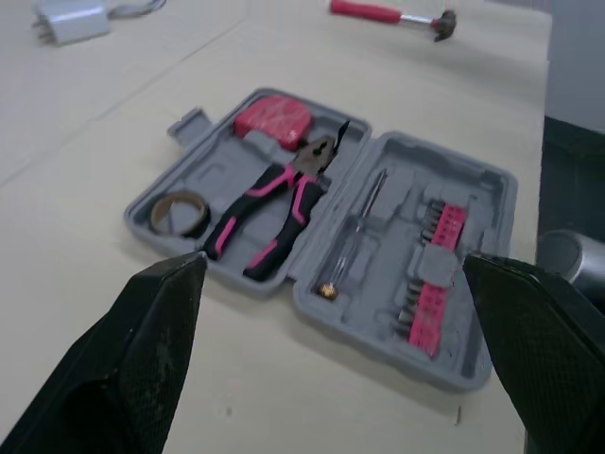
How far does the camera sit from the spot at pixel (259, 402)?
~195 millimetres.
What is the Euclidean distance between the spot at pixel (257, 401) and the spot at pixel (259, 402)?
~1 millimetre.
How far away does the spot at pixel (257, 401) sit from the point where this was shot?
~195 millimetres.
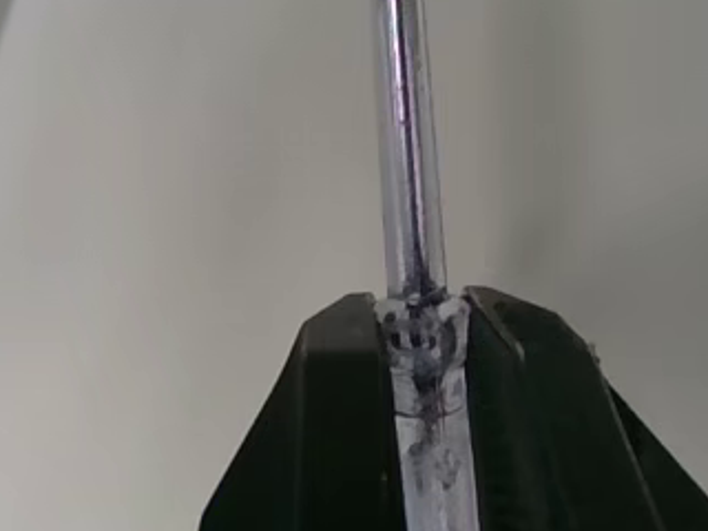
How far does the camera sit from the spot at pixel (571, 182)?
~119 millimetres.
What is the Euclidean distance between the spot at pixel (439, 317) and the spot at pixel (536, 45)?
~41 millimetres.
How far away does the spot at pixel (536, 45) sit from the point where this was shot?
~113 millimetres.
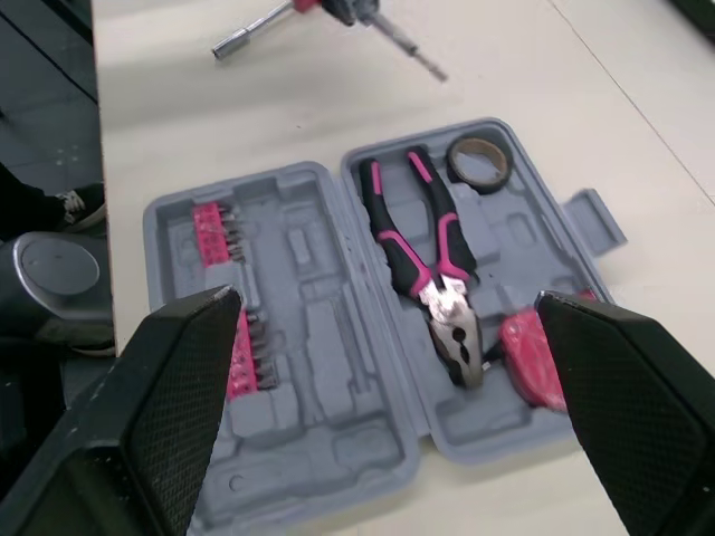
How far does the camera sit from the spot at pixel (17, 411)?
~275 millimetres.
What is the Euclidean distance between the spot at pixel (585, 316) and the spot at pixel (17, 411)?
~335 millimetres.
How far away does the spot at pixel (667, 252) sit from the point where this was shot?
~267 millimetres.
